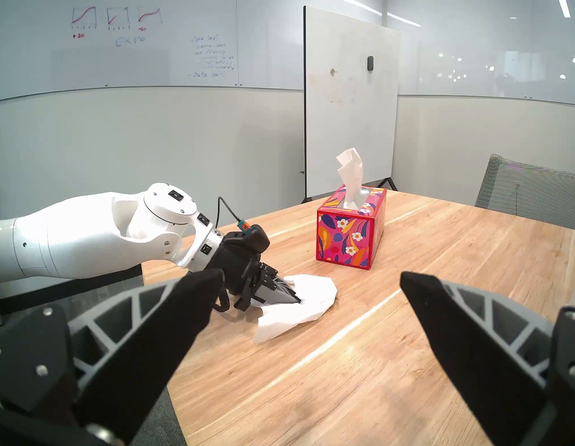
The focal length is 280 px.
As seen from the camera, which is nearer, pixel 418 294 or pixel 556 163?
pixel 418 294

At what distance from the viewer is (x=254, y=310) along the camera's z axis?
1.574 ft

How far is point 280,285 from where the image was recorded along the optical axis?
1.566 feet

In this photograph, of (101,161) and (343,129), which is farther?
(343,129)

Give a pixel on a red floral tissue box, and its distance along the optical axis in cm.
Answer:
(351,235), 56.4 cm

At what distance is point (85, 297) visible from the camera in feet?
5.681

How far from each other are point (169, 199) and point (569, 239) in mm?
1008

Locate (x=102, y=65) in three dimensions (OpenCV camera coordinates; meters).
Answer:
(-1.055, -0.864, 1.388)

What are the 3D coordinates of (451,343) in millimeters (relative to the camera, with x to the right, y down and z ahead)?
(47, 36, 76)

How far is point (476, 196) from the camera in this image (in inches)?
95.39

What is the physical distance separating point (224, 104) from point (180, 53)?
433 millimetres

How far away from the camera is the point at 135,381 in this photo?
0.228 feet

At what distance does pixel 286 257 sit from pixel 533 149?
2504 millimetres

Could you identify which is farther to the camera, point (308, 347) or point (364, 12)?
point (364, 12)

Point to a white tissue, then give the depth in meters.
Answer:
(306,305), 0.467 meters

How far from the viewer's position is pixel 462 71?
7.178 feet

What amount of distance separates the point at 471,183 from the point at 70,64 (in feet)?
10.497

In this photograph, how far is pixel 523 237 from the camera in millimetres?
670

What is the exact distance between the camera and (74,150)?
4.793ft
